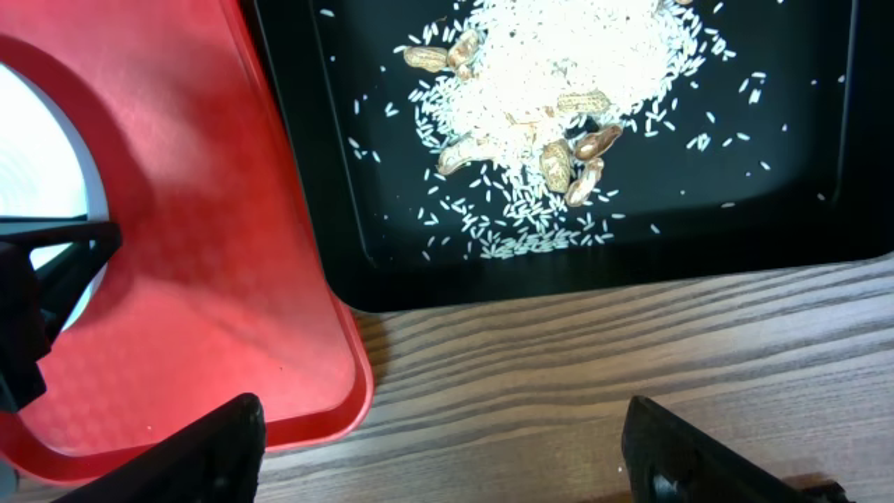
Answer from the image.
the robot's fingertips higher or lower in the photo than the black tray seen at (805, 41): lower
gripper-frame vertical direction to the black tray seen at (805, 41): up
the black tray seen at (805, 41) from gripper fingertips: 9.4 in
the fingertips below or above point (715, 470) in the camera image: above
